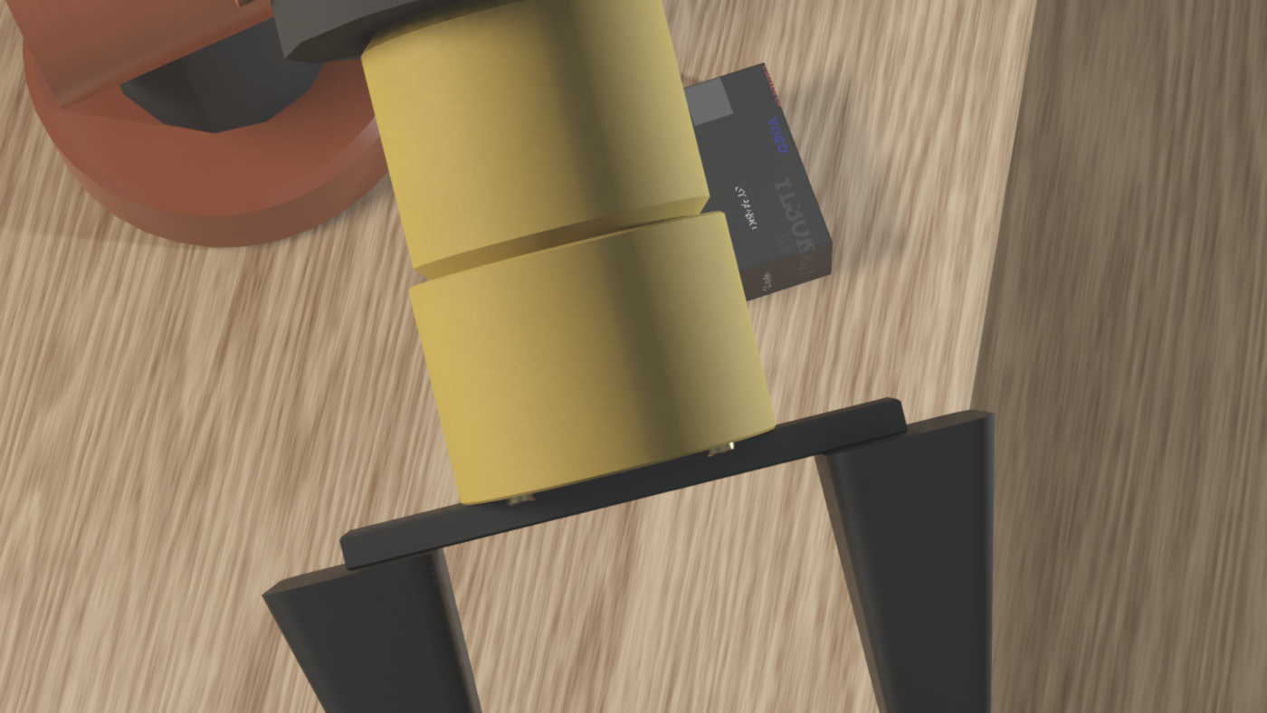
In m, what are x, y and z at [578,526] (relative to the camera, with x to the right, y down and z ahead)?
(-0.017, 0.054, 0.933)

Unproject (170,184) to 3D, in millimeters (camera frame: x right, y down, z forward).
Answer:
(-148, -55, 941)

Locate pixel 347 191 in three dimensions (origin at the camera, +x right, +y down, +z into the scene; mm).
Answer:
(-93, -54, 959)

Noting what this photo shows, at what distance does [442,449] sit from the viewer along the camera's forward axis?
0.944 meters

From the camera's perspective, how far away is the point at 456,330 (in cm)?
48.6

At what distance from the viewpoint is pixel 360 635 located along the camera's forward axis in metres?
0.487

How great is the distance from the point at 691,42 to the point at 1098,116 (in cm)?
89.6

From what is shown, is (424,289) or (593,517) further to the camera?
(593,517)

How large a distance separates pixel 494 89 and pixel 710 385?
60 mm

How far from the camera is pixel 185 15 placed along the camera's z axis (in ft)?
2.768

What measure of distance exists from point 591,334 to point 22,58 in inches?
22.32

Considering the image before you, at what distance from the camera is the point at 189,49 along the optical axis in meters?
0.867

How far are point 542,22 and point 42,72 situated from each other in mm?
391

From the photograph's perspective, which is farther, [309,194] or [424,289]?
[309,194]

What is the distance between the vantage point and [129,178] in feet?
3.093

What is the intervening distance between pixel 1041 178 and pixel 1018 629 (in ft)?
0.948

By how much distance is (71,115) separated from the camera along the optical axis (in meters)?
0.951

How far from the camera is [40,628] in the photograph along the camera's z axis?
3.052ft

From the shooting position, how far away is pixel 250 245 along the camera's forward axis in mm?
966

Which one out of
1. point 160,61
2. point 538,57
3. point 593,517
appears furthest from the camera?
point 593,517

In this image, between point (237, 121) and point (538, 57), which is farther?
point (237, 121)

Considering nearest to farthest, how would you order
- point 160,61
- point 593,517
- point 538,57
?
point 538,57, point 160,61, point 593,517

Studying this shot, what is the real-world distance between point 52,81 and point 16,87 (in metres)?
0.158
